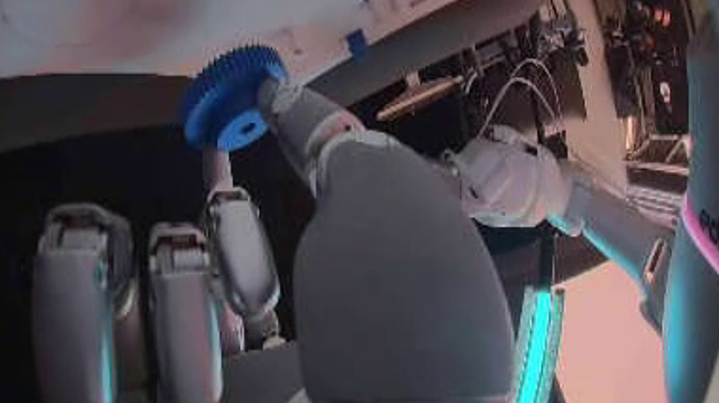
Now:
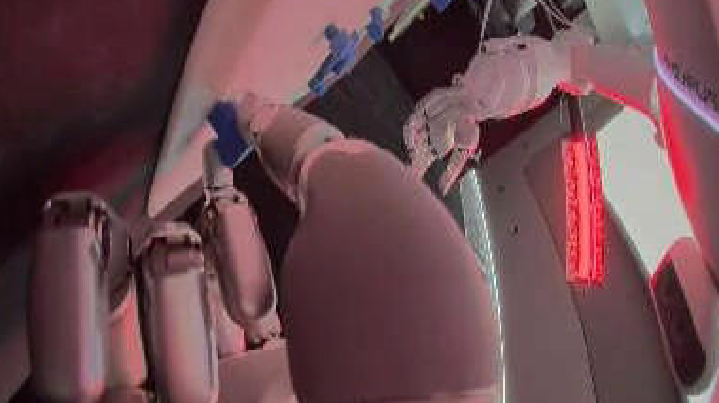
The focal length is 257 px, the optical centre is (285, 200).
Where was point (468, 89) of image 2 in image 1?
[459, 171]
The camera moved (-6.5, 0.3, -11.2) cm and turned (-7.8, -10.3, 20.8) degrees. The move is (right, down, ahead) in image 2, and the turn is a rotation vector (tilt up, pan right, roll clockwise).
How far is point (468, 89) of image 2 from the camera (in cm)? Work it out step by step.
Match in image 1: (459, 171)
Lens distortion: too large to triangulate
Estimated depth ≈ 32.4 cm
